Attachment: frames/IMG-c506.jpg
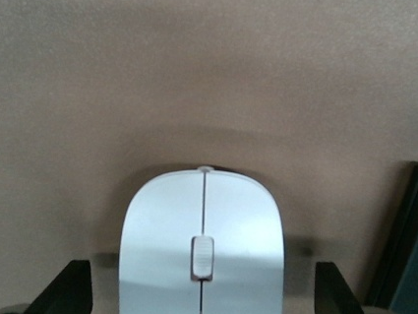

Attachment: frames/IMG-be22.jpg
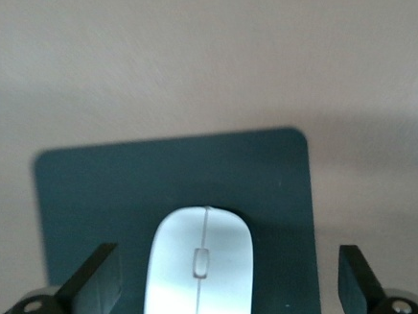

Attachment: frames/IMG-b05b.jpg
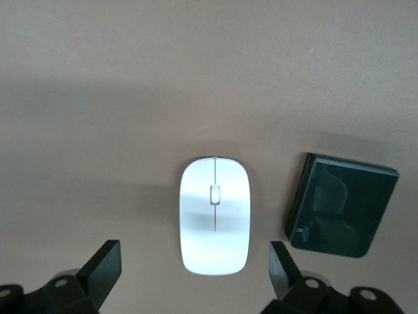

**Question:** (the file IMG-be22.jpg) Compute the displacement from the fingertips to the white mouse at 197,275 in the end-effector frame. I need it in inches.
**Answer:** 0.7 in to the left, 0.7 in down, 1.0 in forward

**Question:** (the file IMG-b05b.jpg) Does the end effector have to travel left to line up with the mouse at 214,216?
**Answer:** No

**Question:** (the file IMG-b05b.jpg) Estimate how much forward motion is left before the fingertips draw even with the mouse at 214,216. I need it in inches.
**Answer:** 1.4 in

